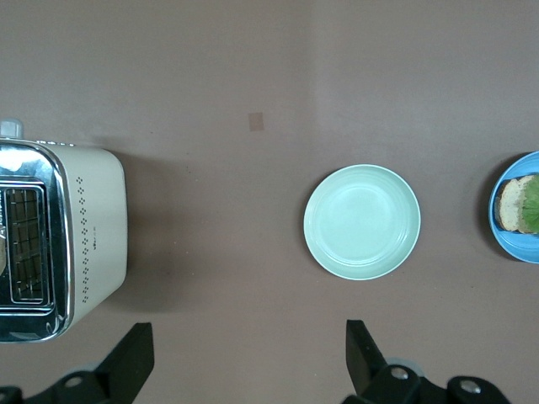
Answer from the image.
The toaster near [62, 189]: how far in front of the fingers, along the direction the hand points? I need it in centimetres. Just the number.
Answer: 22.0
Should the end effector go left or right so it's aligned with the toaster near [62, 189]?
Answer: left
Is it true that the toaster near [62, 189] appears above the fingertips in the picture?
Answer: yes
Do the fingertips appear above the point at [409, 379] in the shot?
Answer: yes
